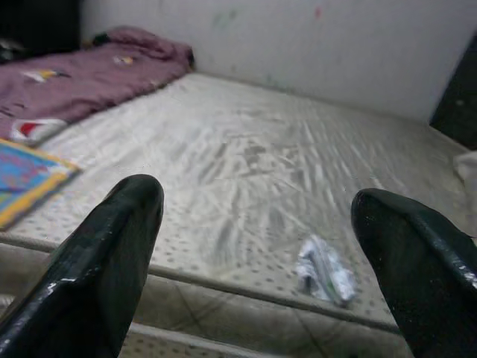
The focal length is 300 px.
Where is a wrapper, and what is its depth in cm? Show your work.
Position in the image: (324, 270)
Edges: (317, 297), (336, 251)
Span in pixels = √((336 − 317)² + (297 − 251)²) = 50 px
True span ≈ 6.2 cm
Depth = focal length × true span ÷ span in pixels = 300 × 6.2 ÷ 50 = 37.2 cm
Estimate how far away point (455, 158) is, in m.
1.061
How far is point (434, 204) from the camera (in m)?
0.688
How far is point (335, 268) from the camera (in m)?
0.376
